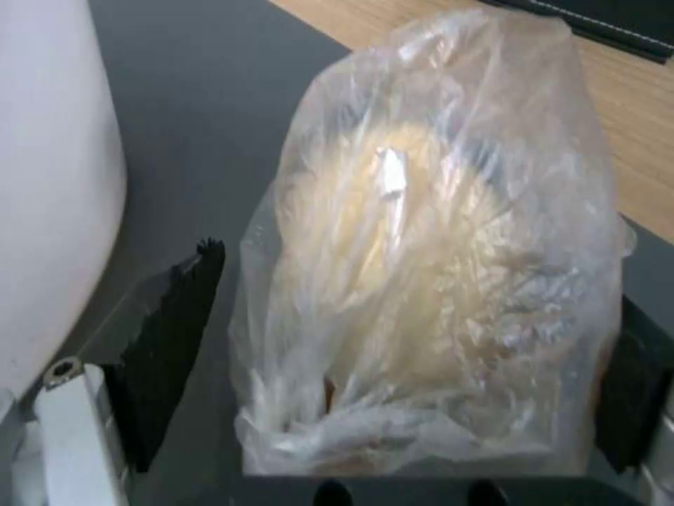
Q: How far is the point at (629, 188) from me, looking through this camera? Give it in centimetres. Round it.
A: Around 15cm.
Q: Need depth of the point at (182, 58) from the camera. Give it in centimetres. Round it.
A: Around 20cm.
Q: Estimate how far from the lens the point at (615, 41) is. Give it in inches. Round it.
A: Looks like 8in.
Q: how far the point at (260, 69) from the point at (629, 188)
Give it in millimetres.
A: 185mm or so.
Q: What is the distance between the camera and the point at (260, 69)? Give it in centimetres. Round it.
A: 19cm.
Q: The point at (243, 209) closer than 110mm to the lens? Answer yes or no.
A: No
